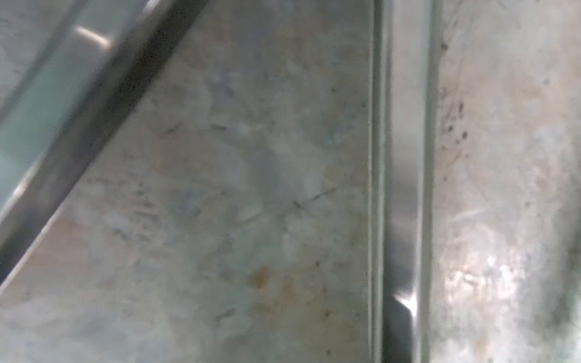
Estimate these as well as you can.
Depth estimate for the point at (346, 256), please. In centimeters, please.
9.3
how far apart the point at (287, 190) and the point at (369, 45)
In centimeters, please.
3.3
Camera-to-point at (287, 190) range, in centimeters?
9.0
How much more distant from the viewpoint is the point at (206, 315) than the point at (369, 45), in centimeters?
2.0
